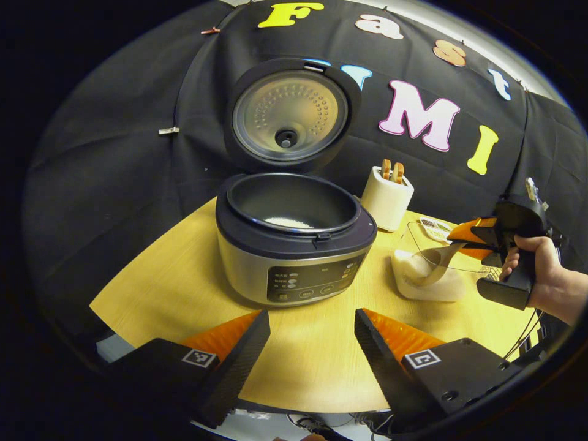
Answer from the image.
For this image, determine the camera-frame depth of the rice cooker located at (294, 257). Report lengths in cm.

Somewhere near 20.1 centimetres.

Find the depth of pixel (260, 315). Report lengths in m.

It's about 0.131 metres away.

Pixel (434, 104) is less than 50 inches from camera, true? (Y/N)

Y.

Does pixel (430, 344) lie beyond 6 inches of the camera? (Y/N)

N.

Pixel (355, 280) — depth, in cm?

Close to 35.5 centimetres.

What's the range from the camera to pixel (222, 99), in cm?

64.9 centimetres or so.

